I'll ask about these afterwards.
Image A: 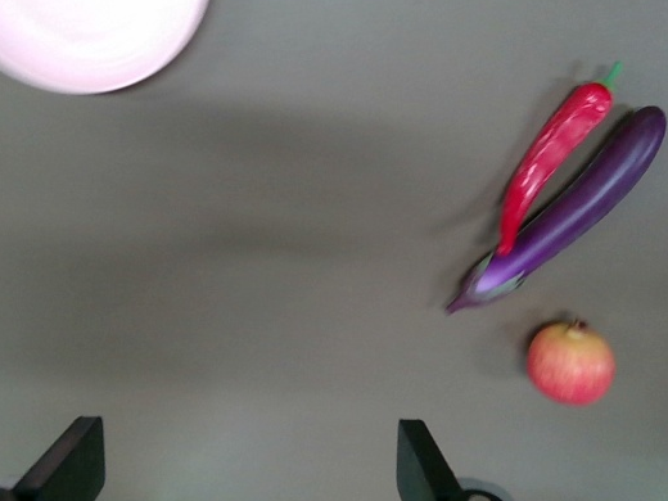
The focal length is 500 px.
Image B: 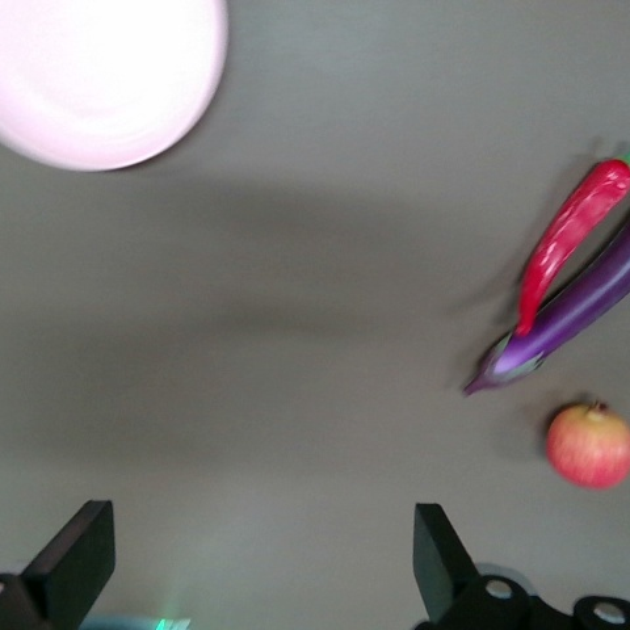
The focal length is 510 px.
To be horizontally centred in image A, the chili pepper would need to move left.
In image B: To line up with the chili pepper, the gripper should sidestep right.
